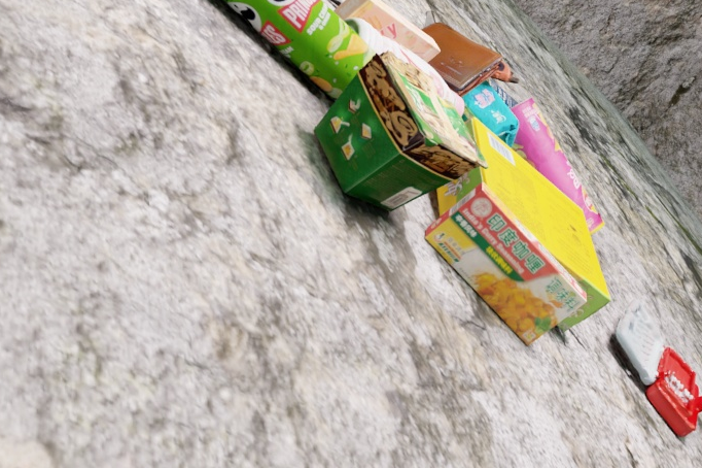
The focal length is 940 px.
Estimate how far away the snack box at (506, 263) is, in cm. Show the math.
Edge pixels: (450, 206), (561, 322)
Physical size parallel to the image plane ≈ 15.8 cm
Size in pixels = √((561 − 450)² + (322 − 206)²) = 161 px
Depth = focal length × physical size ÷ size in pixels = 940 × 15.8 ÷ 161 = 92.2 cm
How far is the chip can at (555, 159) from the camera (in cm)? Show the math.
Edge pixels: (519, 102), (594, 233)
Physical size parallel to the image plane ≈ 21.5 cm
Size in pixels = √((594 − 519)² + (233 − 102)²) = 151 px
Depth = focal length × physical size ÷ size in pixels = 940 × 21.5 ÷ 151 = 133.8 cm
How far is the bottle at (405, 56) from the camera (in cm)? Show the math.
Edge pixels: (347, 19), (464, 103)
Physical size parallel to the image plane ≈ 16.8 cm
Size in pixels = √((464 − 347)² + (103 − 19)²) = 144 px
Depth = focal length × physical size ÷ size in pixels = 940 × 16.8 ÷ 144 = 109.7 cm
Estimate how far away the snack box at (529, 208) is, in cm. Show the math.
Edge pixels: (472, 118), (570, 327)
Physical size parallel to the image plane ≈ 25.7 cm
Size in pixels = √((570 − 472)² + (327 − 118)²) = 231 px
Depth = focal length × physical size ÷ size in pixels = 940 × 25.7 ÷ 231 = 104.6 cm
